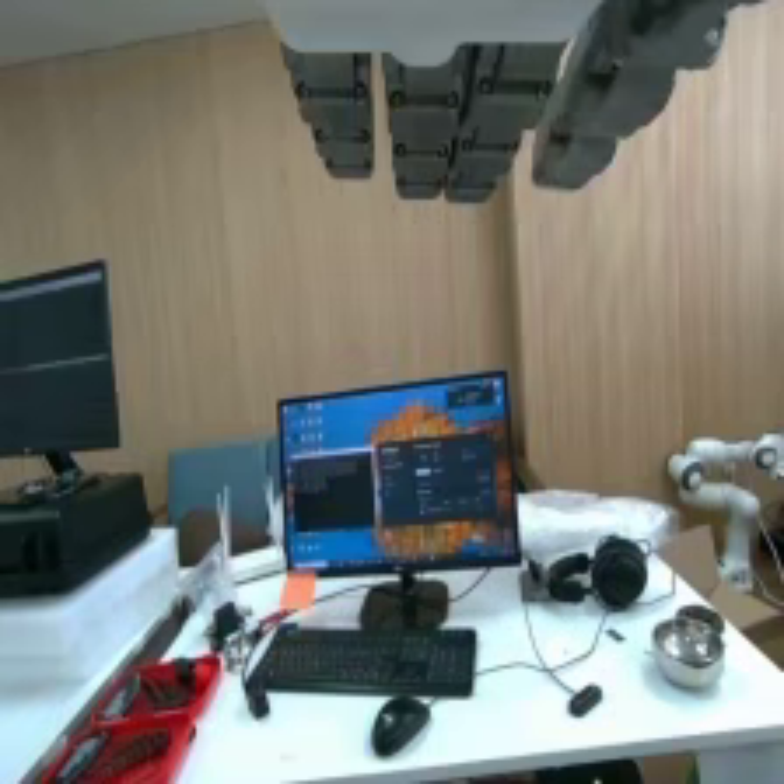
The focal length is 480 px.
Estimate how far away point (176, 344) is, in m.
2.788
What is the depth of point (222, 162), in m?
2.721
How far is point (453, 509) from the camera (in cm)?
107.2
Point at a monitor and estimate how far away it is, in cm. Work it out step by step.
Position in the image: (407, 481)
Edge pixels: (286, 500), (513, 485)
Size in pixels = sqrt((513 - 286)^2 + (500 - 485)^2) = 227 px
True size ≈ 52.7 cm
Distance from the camera = focal length * true size / size in pixels = 480 * 52.7 / 227 = 111.4 cm
